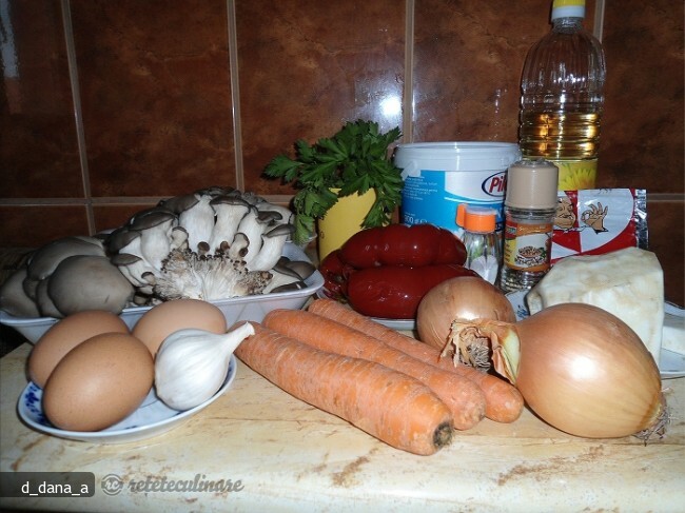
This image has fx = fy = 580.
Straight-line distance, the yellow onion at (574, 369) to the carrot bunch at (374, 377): 0.10 meters.
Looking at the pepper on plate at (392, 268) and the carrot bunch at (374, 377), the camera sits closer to the carrot bunch.
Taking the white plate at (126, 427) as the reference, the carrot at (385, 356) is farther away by 0.05 meters.
